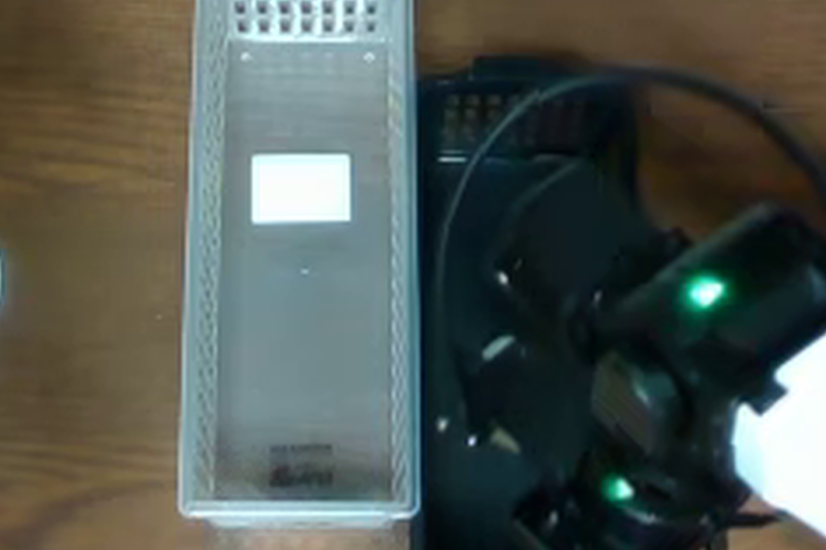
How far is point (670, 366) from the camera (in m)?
0.527
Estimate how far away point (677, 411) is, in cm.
52.8
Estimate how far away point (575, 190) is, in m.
0.612
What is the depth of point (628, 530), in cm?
65.2
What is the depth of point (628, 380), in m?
0.537
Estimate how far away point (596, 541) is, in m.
0.667
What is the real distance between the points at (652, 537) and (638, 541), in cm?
0.7
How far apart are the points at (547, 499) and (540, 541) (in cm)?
2.0
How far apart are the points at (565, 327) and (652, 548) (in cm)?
10.5
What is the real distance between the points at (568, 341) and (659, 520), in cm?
8.2
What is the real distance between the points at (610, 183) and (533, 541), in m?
0.156
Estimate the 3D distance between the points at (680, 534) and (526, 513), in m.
0.064
